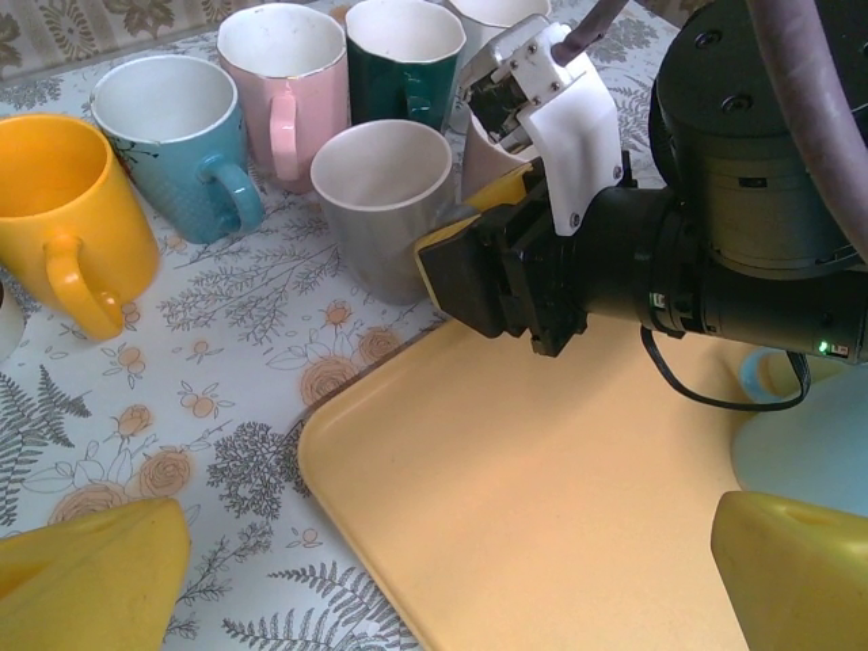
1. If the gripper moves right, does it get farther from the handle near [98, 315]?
Yes.
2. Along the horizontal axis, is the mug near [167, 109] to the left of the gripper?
Yes.
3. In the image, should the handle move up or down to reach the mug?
Up.
